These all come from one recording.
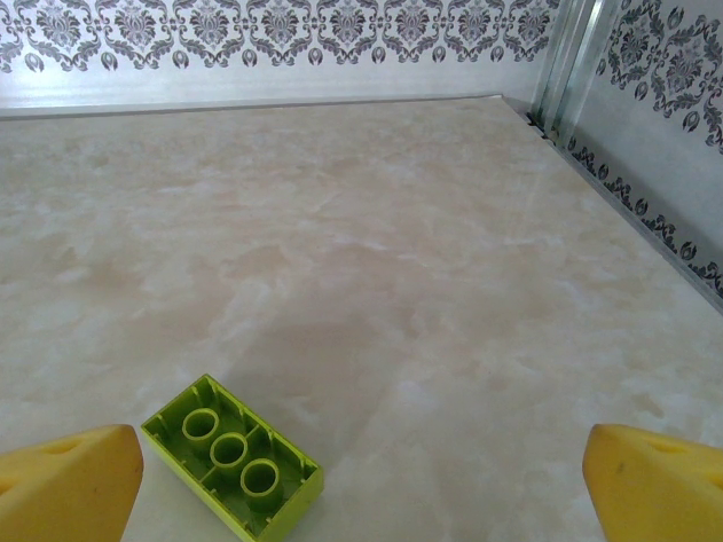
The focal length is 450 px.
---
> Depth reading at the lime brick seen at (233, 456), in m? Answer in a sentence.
The estimated depth of the lime brick seen at (233, 456) from the camera is 0.168 metres.
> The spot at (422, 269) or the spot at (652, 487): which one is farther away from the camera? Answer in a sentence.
Between the spot at (422, 269) and the spot at (652, 487), the more distant from the lens is the spot at (422, 269).
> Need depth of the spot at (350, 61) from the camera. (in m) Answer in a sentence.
The spot at (350, 61) appears at a camera distance of 0.425 metres.
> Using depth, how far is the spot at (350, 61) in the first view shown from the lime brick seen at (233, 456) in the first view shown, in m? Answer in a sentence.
The actual distance between the spot at (350, 61) in the first view shown and the lime brick seen at (233, 456) in the first view shown is close to 0.373 metres.
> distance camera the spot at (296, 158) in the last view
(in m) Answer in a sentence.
The estimated depth of the spot at (296, 158) in the last view from the camera is 0.360 metres.
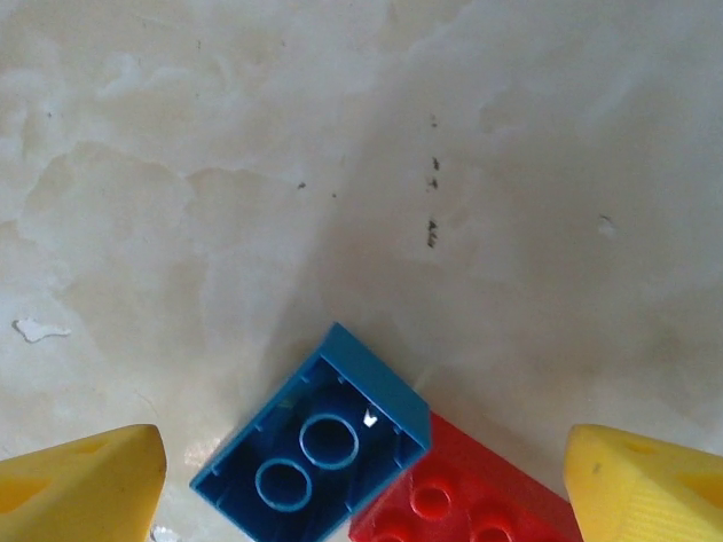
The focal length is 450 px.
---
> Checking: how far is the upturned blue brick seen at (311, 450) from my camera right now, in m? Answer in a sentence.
The upturned blue brick seen at (311, 450) is at a depth of 0.099 metres.
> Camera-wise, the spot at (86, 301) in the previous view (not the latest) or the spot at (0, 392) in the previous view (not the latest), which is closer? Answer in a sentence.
Out of the spot at (86, 301) in the previous view (not the latest) and the spot at (0, 392) in the previous view (not the latest), closest to the camera is the spot at (0, 392) in the previous view (not the latest).
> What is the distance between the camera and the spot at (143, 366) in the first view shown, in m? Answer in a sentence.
Measured from the camera, the spot at (143, 366) in the first view shown is 0.212 metres away.
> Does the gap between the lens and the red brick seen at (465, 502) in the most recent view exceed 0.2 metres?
No
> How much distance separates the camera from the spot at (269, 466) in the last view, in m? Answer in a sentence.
From the lens, the spot at (269, 466) in the last view is about 0.103 metres away.
